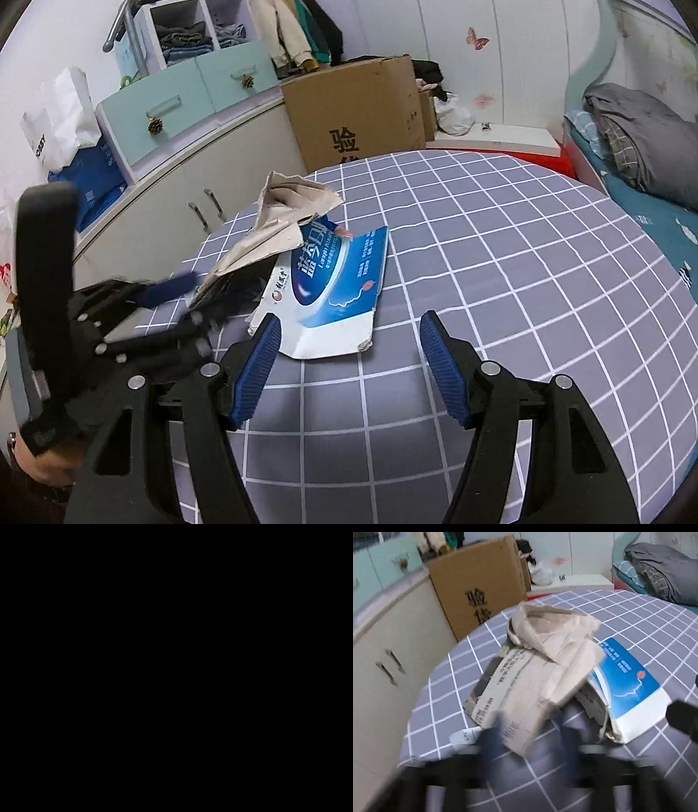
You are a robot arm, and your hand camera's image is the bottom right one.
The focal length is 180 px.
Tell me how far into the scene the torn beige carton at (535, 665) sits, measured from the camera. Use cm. Somewhere near 14.9 cm.
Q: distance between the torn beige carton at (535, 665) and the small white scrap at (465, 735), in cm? Just about 9.5 cm.
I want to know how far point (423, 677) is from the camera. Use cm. Close to 74.5 cm.
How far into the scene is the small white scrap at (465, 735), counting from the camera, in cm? Its depth is about 15.9 cm.
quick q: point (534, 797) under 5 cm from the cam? No.
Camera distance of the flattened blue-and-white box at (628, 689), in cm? 14.8 cm.
